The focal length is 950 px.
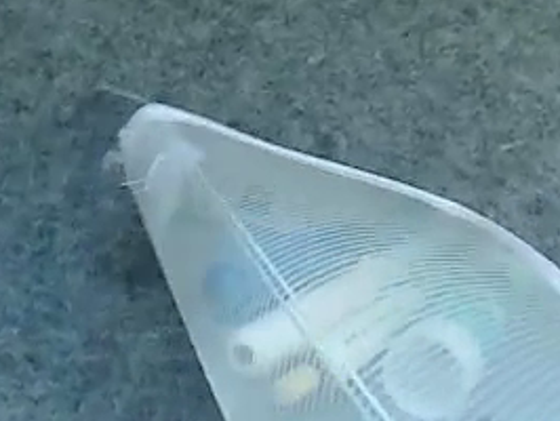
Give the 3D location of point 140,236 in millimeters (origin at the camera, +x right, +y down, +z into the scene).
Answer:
(-47, 9, 318)

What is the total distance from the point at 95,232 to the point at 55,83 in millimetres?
56

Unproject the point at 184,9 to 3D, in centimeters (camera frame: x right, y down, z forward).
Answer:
(-3.4, -7.0, 34.6)

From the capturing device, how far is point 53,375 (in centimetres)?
30.1

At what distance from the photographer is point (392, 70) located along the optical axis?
0.342 metres

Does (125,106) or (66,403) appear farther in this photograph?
(125,106)

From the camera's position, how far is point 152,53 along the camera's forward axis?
34.0 centimetres

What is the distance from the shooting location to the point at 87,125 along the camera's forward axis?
13.00 inches

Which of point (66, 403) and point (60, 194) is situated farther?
point (60, 194)

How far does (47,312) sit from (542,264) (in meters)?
0.165

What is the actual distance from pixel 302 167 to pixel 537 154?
8.8 centimetres

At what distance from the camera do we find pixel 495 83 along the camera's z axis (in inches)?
13.49

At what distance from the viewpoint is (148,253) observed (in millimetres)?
316

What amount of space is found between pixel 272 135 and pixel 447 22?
0.076 meters

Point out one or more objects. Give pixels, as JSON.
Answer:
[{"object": "stationery", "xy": [350, 333]}]

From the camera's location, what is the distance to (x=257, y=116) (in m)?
0.334

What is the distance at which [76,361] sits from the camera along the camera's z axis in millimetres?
303
